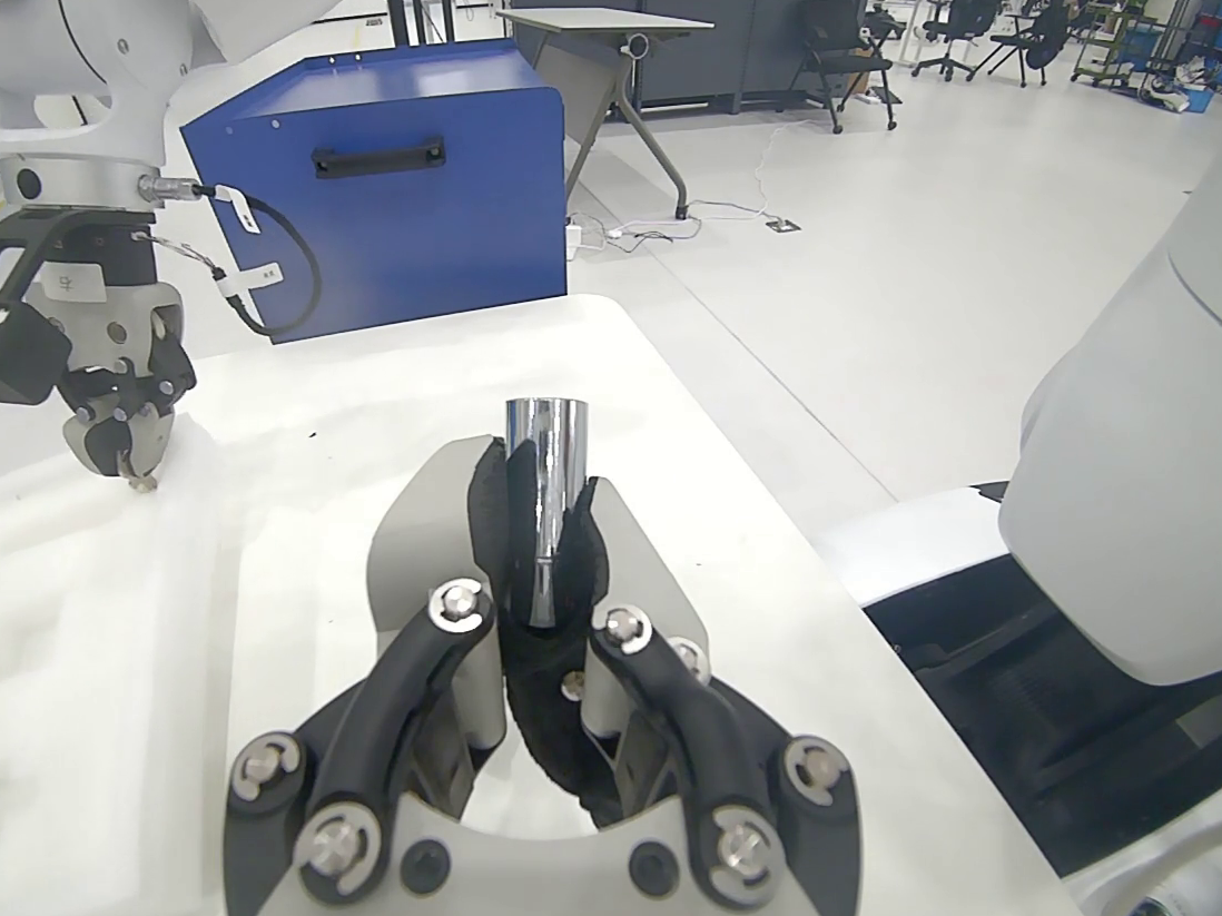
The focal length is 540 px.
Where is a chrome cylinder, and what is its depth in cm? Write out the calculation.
Location: (545, 432)
Edges: (546, 399), (546, 627)
Size in pixels = 627 − 399 = 228 px
True size ≈ 5.2 cm
Distance = focal length × true size / size in pixels = 540 × 5.2 / 228 = 12.3 cm
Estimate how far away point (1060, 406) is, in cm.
30.3
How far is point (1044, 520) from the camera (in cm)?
31.8
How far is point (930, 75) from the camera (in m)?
5.005
